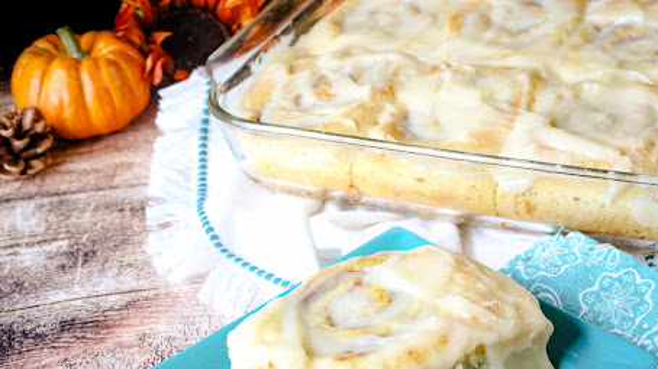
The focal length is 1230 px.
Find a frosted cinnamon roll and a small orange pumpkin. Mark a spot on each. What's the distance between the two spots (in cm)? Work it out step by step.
Frosted cinnamon roll: pixel (387, 356), depth ≈ 41.8 cm
Small orange pumpkin: pixel (81, 83), depth ≈ 65.7 cm
Difference in the image plane ≈ 20.3 cm
Depth difference = 65.7 - 41.8 = 23.9 cm
Straight-line distance = √(difference in the image plane² + depth difference²) = √(20.3² + 23.9²) = 31.4 cm
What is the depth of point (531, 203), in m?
0.530
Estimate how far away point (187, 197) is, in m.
0.599
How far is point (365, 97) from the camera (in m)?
0.573
